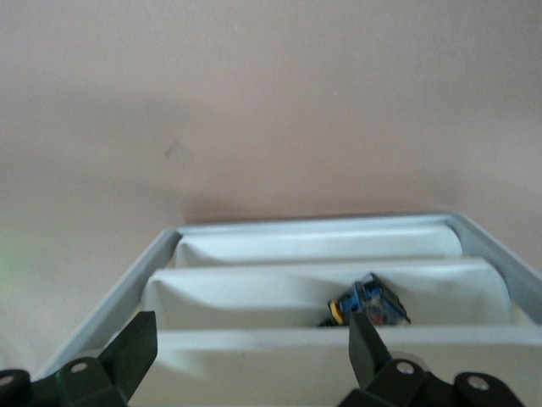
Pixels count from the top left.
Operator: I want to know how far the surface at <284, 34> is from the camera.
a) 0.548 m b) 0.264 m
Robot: b
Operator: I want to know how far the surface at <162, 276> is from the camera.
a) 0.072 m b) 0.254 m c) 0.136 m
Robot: b
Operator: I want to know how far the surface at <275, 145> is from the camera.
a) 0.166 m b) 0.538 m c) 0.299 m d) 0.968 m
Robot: c
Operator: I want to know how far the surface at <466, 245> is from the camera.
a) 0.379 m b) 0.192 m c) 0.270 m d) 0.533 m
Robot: c
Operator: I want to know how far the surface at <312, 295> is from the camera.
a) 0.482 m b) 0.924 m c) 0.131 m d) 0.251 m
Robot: d
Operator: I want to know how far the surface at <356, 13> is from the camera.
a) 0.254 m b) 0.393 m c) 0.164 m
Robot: a
